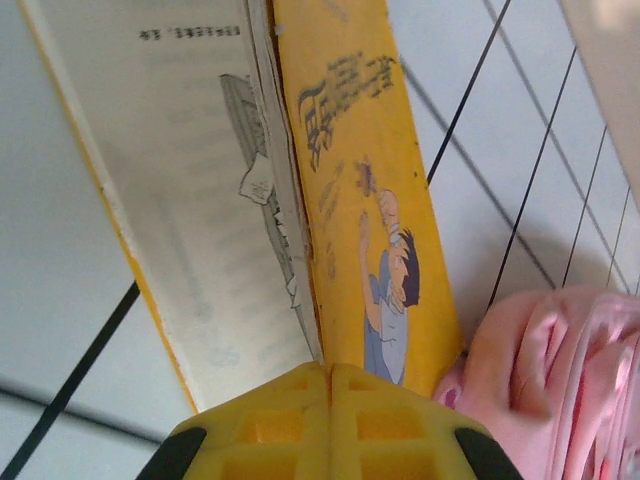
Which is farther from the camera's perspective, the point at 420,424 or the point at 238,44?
the point at 238,44

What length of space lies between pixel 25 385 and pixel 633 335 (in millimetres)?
371

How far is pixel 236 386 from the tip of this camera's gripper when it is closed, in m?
0.069

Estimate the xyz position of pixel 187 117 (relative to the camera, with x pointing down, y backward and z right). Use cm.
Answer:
(-4.4, -13.8, -4.6)

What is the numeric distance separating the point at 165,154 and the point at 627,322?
0.338 m

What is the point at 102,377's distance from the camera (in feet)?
0.402

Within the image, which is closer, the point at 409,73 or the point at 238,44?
the point at 238,44

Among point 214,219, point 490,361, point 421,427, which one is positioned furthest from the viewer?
point 490,361

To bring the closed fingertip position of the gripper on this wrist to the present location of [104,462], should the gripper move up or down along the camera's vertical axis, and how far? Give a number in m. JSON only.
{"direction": "down", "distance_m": 0.035}

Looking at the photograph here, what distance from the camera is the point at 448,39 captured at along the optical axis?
0.232 m

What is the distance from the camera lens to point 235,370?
0.150 meters

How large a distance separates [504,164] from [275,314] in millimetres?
203

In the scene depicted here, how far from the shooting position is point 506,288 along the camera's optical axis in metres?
0.279

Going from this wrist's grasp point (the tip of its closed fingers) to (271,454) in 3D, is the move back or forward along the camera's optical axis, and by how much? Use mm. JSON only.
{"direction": "back", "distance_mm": 35}

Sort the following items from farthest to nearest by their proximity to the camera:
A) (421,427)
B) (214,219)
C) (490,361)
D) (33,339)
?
(490,361)
(214,219)
(33,339)
(421,427)

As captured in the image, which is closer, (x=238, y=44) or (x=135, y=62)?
(x=135, y=62)

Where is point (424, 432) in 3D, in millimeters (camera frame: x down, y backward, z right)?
(31, -63, 17)

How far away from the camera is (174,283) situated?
0.445ft

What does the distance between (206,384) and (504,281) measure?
219mm

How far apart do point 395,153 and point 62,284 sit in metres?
0.140

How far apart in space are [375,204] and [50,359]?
0.397 ft

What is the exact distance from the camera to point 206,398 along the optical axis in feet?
0.471

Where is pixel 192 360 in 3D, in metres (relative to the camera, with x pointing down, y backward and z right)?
(0.042, -0.140, -0.045)

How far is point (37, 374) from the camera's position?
11.2 centimetres

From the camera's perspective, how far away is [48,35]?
0.113m

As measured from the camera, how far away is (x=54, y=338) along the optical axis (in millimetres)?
115

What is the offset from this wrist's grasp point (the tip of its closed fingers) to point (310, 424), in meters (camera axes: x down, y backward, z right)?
(-0.004, 0.028, -0.003)
